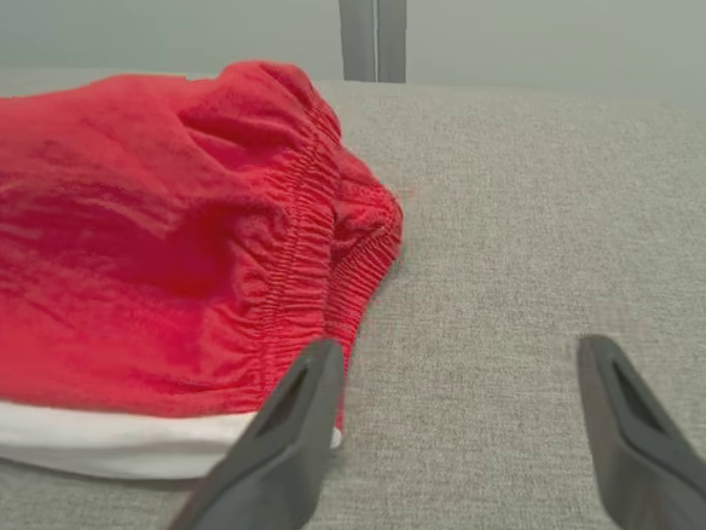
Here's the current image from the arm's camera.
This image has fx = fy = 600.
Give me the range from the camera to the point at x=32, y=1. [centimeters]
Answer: about 71.4 cm
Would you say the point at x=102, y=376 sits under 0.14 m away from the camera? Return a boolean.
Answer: false
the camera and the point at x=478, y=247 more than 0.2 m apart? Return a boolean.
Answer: true
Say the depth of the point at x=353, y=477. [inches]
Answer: about 6.8 in
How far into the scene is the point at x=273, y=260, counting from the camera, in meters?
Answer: about 0.194 m
